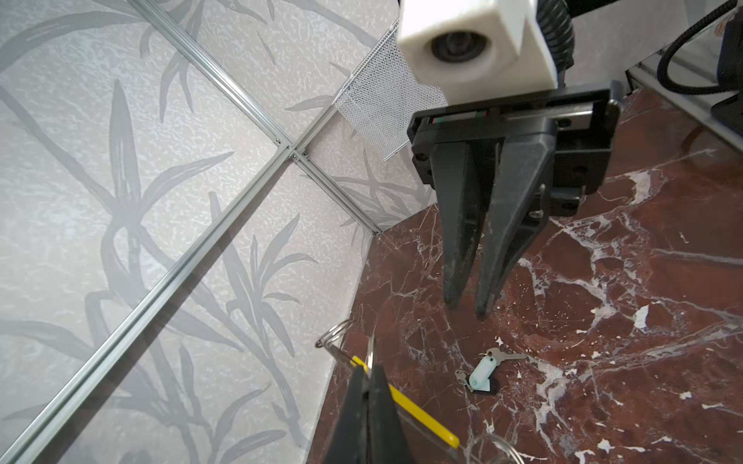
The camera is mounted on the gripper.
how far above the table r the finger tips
around 0.306m
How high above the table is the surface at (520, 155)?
around 0.299m
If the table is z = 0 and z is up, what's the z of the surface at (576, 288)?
around 0.000m
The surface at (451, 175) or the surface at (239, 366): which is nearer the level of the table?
the surface at (239, 366)
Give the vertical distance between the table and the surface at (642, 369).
around 0.000m
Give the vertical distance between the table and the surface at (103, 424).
around 0.328m
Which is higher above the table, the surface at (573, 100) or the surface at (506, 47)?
the surface at (506, 47)
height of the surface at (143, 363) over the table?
around 0.334m
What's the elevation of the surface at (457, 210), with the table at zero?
around 0.298m
